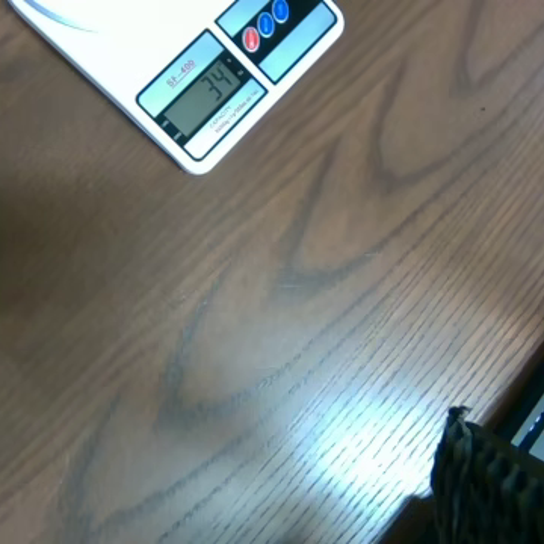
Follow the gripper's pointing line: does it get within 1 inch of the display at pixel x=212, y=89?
No
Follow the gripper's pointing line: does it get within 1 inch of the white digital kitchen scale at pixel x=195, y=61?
No
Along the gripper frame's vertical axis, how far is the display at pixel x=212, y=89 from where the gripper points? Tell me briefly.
You'd move 1.6 inches up.
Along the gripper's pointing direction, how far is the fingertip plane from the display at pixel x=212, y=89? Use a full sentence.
The along-axis distance from the fingertips to the display at pixel x=212, y=89 works out to 10.1 inches.
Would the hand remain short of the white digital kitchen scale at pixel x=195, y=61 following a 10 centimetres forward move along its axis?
Yes
